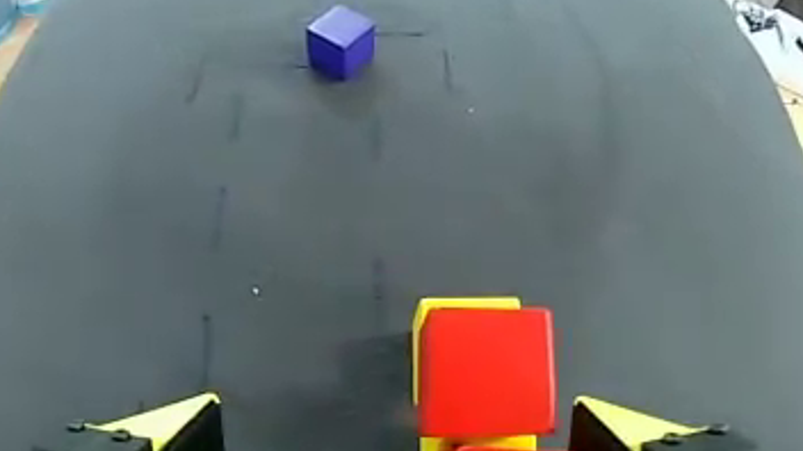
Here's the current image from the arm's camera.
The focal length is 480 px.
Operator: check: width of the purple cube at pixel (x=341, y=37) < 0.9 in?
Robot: No.
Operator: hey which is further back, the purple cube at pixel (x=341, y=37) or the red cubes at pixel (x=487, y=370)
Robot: The purple cube.
